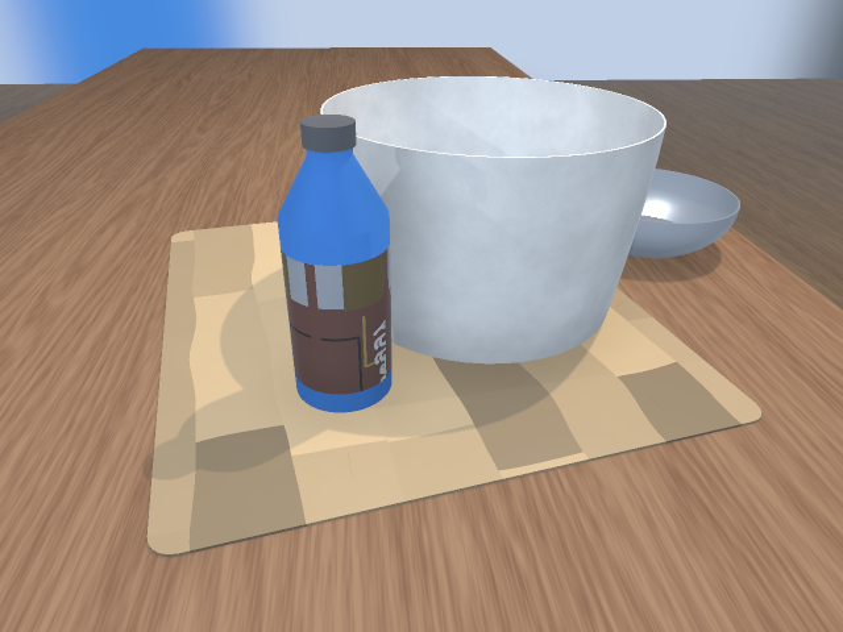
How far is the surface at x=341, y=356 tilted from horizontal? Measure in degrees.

90

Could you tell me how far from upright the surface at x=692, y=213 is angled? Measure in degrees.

43

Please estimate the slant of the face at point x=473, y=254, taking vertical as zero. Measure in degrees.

5

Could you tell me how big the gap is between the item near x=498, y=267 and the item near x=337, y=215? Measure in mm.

12

